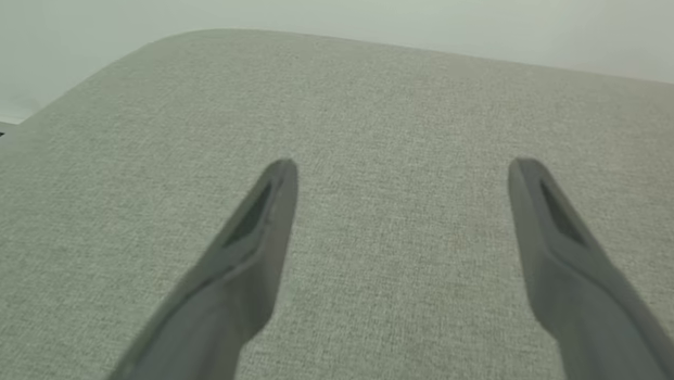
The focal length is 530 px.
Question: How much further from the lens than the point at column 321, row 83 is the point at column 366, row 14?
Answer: 0.245 m

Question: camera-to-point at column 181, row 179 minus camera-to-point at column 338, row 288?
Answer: 0.066 m

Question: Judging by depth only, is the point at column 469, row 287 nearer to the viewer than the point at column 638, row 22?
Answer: yes

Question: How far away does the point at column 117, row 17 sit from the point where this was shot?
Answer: 0.745 m

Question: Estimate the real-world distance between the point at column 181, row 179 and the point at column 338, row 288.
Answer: 0.122 m

